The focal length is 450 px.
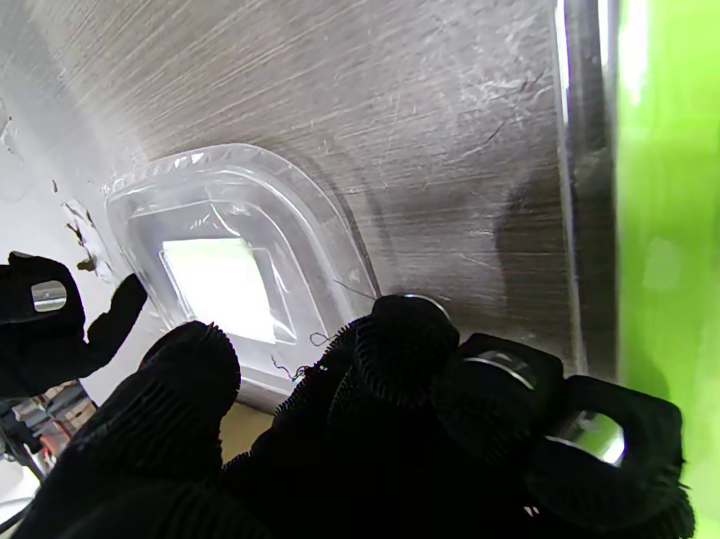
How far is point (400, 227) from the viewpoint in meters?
0.13

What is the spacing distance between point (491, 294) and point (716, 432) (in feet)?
0.18

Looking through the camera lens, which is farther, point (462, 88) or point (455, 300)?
point (455, 300)

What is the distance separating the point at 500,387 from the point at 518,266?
3.5 cm

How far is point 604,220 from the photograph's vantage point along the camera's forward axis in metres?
0.10

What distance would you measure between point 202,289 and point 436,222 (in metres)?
0.16

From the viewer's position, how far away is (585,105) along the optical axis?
0.09 metres

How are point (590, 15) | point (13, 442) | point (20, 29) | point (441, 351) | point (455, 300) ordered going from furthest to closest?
1. point (13, 442)
2. point (20, 29)
3. point (455, 300)
4. point (441, 351)
5. point (590, 15)

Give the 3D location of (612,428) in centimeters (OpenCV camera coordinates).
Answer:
(4.7, 3.0, 8.8)

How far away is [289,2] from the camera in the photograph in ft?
0.38

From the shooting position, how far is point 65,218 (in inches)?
12.82

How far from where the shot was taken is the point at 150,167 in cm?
20.4

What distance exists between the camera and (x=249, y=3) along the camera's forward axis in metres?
0.12

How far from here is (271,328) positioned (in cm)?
21.2

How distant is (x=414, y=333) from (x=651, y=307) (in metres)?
0.05

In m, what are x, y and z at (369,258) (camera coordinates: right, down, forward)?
(0.002, -0.003, 0.146)

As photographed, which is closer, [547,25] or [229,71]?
[547,25]

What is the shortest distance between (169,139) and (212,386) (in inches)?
4.77

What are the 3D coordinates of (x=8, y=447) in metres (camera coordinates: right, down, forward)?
(-1.439, 0.732, 1.662)

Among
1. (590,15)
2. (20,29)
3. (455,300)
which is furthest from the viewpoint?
(20,29)

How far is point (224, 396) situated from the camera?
107mm

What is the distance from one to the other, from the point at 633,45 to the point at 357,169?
68 millimetres
